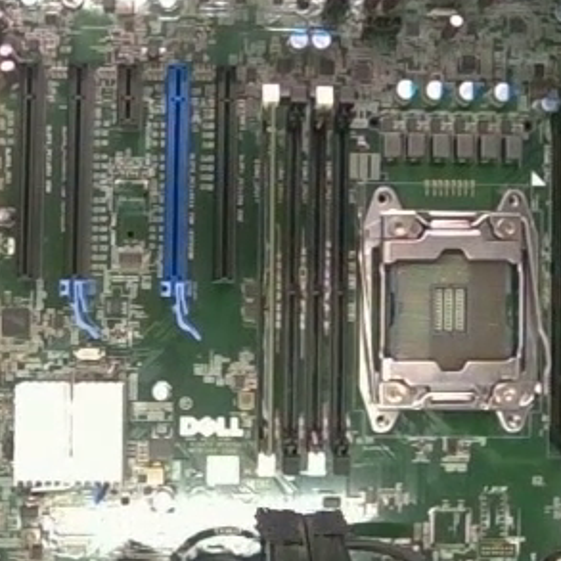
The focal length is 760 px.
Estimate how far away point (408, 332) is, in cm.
32.0
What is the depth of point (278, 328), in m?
0.320
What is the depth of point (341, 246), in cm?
32.2
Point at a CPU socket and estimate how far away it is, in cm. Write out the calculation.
Location: (452, 341)
Edge pixels: (454, 211), (454, 410)
Span in pixels = 410 - 211 = 199 px
Physical span: about 8.4 cm
Distance = focal length * physical span / span in pixels = 760 * 8.4 / 199 = 32.1 cm
